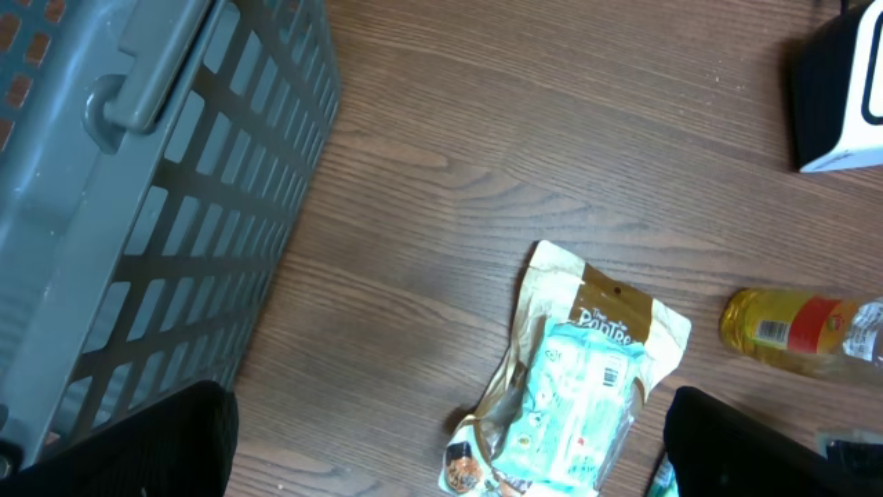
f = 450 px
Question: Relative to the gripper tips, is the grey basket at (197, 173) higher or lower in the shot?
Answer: higher

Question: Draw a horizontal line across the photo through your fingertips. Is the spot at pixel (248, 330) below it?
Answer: no

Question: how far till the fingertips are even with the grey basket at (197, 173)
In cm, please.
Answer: 11.3

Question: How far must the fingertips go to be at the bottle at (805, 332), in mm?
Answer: 339

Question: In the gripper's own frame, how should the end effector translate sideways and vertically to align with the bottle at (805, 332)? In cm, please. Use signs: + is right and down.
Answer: (25.7, 11.9)

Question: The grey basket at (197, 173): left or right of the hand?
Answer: left

